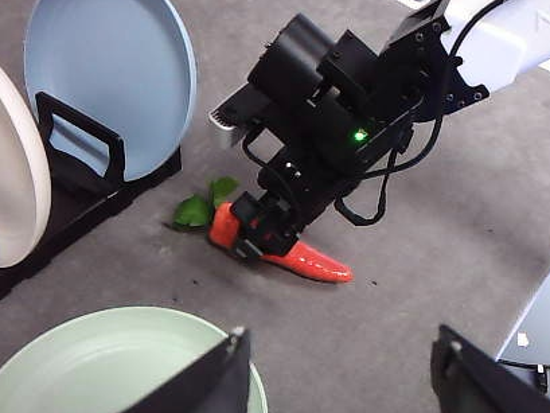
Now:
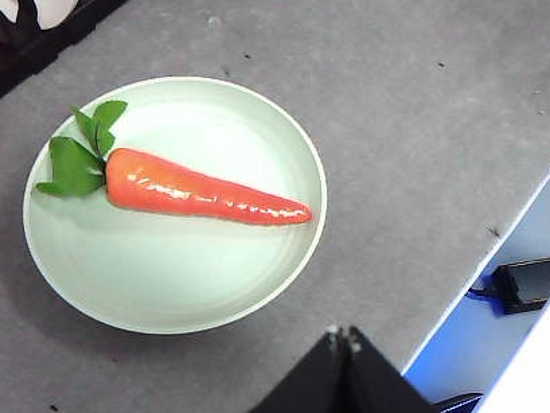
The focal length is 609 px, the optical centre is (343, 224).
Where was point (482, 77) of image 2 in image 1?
[412, 293]
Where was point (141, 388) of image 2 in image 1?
out of view
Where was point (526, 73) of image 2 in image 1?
[451, 288]
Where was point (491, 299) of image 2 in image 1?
out of view
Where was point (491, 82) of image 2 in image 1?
[420, 298]
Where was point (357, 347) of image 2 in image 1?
on the gripper
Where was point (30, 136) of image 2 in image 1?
out of view
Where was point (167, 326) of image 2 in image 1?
out of view
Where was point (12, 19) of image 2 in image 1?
out of view
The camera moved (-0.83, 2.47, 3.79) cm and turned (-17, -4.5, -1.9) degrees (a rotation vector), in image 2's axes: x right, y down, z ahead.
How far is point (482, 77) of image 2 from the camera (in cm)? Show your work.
In image 1: (412, 293)
Lens distortion: small
With the camera's turn undone = (412, 293) rotated by (17, 4.5, 1.9) degrees = (463, 114)
Parallax in y = 114 - 77 = 37 px
Pixels from centre = 114 - 224 = -110 px
Depth = (focal length * move down - pixels from centre * move ahead) / parallax = (609 * 2.47 - (-110) * 3.79) / 37 = (1504.23 - (-416.9)) / 37 = 1921.13 / 37 = 51.9 cm
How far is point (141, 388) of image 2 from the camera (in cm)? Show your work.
In image 1: out of view, so can't triangulate
Depth ≈ 38.2 cm
